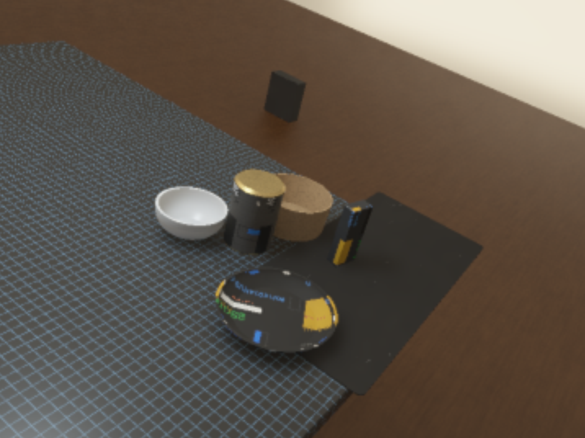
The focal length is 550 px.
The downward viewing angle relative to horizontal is 31°.
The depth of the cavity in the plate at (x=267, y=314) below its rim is 2 cm.
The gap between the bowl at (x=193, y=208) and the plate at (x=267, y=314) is 8 cm.
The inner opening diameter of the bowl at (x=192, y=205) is 10 cm.
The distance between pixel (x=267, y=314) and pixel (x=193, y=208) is 24 cm.
